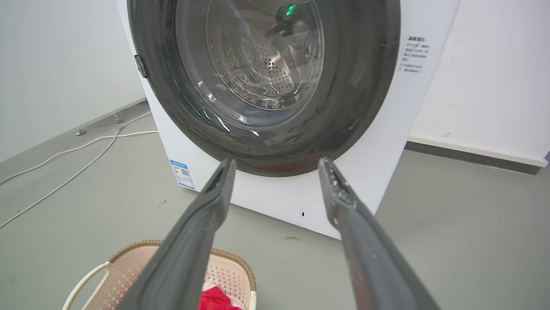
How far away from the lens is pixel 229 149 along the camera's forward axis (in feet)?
1.605

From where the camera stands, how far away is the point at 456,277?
1.720ft

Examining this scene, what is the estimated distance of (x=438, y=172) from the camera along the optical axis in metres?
0.862

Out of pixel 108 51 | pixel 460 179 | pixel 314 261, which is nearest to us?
pixel 314 261

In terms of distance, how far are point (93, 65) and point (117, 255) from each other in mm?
1105

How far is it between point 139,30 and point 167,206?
0.548 metres

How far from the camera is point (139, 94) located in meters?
1.341

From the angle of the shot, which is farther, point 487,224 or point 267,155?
point 487,224

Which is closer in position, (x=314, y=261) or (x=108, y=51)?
(x=314, y=261)

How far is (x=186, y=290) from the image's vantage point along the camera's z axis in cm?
6.0

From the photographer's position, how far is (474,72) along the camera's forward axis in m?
0.739

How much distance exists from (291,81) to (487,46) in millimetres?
778

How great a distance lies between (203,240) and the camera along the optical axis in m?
0.074

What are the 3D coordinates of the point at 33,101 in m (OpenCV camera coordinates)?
(-1.063, -0.223, 0.892)

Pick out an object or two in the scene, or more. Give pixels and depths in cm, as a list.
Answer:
- white wall [494,85]: 73.3 cm

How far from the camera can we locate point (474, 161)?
894mm

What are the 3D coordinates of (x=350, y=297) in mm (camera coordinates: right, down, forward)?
(180, 337, 480)

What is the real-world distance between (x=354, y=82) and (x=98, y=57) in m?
1.339
